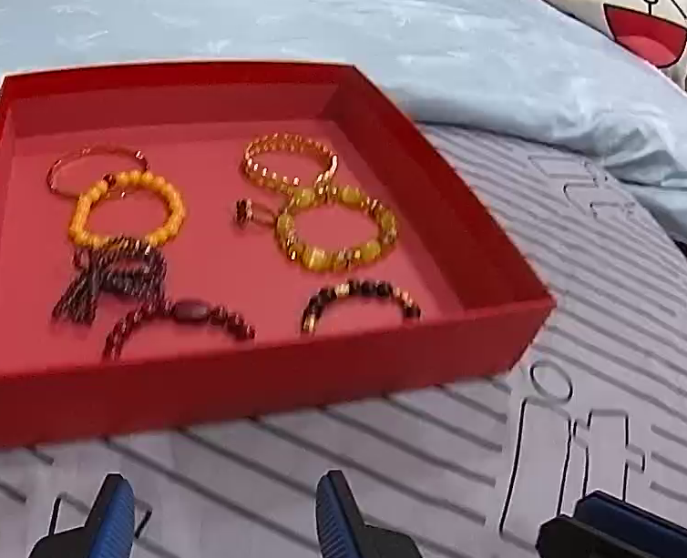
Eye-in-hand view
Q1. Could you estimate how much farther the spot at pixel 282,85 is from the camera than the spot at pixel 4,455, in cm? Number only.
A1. 20.3

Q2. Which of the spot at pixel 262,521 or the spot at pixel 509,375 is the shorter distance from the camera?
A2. spot at pixel 262,521

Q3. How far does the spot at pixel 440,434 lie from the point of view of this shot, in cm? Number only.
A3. 23.2

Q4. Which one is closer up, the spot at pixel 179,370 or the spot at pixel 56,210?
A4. spot at pixel 179,370

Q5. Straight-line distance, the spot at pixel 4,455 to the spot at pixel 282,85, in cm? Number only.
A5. 30.0

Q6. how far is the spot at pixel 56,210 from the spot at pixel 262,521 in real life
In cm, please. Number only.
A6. 20.3

